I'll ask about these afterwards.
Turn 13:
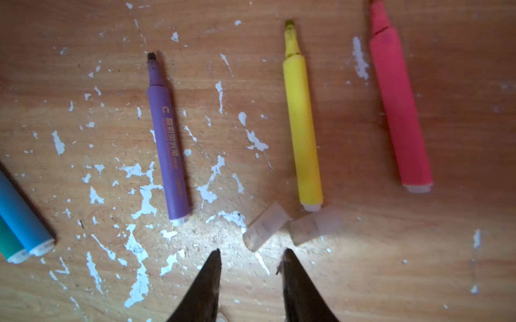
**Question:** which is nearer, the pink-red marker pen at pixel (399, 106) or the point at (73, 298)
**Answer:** The pink-red marker pen at pixel (399, 106)

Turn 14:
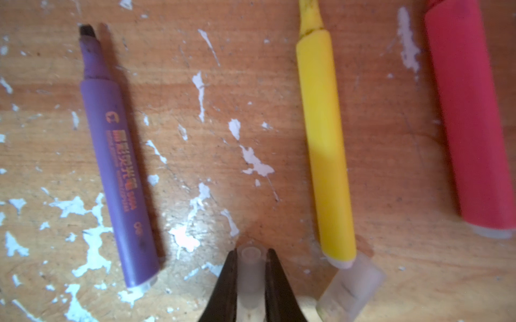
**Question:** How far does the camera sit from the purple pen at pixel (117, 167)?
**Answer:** 8.5 centimeters

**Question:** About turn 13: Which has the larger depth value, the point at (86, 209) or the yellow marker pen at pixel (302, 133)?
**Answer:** The point at (86, 209)

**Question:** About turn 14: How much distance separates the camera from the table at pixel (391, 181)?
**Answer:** 9.0 centimeters

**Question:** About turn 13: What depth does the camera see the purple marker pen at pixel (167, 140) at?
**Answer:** 13.3 centimeters

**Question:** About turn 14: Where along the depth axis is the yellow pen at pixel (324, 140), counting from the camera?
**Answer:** 7.9 centimeters

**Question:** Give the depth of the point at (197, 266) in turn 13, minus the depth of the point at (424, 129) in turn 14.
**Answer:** 6.1 centimeters

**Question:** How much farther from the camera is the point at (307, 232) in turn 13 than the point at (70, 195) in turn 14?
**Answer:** 3.5 centimeters

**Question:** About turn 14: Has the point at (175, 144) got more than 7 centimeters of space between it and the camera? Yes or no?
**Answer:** Yes

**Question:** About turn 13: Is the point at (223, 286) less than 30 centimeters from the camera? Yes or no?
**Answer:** Yes

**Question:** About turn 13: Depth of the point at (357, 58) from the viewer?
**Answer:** 12.5 centimeters

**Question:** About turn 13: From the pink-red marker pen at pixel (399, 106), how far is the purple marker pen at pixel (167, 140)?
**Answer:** 15.7 centimeters

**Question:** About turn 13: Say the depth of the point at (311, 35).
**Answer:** 12.8 centimeters

